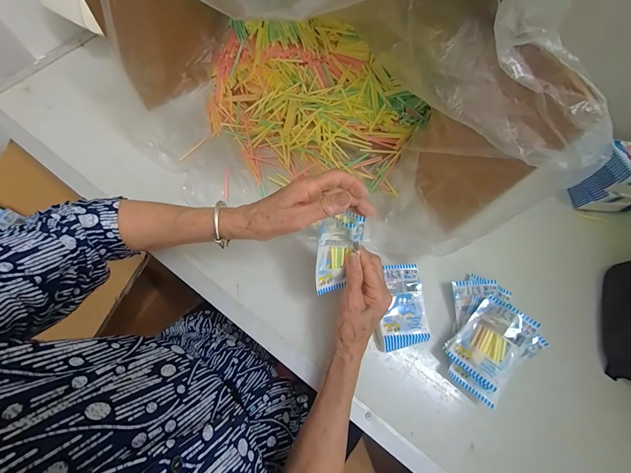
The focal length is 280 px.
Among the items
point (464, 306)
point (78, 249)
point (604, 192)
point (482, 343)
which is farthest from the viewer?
point (604, 192)

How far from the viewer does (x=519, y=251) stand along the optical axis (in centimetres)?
51.2

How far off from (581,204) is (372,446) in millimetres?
929

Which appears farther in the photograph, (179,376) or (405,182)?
(405,182)

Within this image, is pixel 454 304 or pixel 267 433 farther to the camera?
pixel 454 304

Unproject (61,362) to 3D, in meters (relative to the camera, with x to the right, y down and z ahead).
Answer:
(-0.199, 0.099, 0.220)

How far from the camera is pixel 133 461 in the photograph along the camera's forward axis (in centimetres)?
19.8

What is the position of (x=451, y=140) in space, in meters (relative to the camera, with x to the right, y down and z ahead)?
(0.167, -0.118, 0.345)

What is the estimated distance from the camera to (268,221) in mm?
280

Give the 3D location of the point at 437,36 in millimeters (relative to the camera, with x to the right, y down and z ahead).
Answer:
(108, -177, 249)

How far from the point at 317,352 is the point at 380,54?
38.1 cm

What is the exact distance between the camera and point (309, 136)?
1.615 feet

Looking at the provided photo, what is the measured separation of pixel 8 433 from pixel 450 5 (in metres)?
0.436

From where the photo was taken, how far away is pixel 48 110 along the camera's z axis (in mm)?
502

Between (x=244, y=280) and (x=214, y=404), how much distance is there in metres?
0.161

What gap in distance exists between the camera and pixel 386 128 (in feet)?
1.593

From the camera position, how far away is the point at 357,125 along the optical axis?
1.611 ft

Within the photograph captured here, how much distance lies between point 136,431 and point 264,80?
527 mm

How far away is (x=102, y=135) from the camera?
491 millimetres

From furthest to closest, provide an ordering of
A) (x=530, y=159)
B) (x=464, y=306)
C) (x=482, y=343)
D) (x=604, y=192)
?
(x=604, y=192) > (x=464, y=306) > (x=482, y=343) > (x=530, y=159)

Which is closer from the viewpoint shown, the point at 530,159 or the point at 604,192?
the point at 530,159

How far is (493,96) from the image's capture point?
256 millimetres

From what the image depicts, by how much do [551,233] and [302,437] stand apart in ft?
1.685
